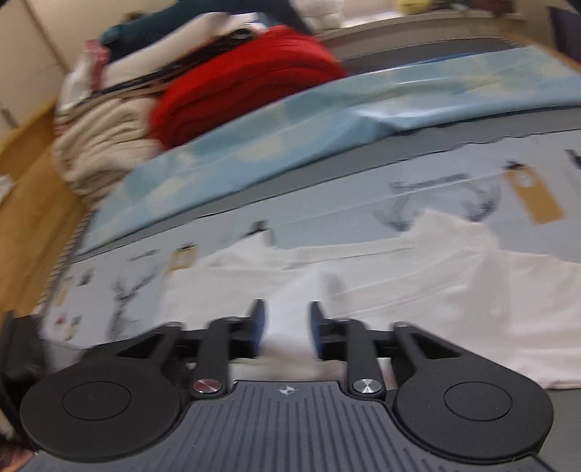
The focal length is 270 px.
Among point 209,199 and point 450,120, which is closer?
point 450,120

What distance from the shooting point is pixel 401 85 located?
0.52m

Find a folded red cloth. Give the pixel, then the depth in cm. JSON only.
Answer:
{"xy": [247, 84], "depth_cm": 59.6}

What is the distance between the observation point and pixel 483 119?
0.39 metres

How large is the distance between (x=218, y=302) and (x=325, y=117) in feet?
1.44

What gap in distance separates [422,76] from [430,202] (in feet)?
1.37

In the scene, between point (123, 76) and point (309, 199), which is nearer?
point (309, 199)

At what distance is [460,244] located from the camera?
0.28 meters

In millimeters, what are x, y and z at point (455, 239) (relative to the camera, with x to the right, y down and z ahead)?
(206, -5, 287)

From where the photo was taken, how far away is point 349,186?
1.413 ft

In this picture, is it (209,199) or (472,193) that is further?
(209,199)

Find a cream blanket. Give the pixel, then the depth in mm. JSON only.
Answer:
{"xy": [98, 145], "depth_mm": 784}

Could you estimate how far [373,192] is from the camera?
398mm

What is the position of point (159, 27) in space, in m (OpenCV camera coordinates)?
(-0.432, -0.742, 0.635)

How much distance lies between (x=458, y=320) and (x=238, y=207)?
429 millimetres

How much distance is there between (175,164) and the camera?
0.73 m

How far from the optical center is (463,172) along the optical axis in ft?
1.12

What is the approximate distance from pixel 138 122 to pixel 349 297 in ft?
2.78

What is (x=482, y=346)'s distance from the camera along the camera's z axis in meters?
0.20
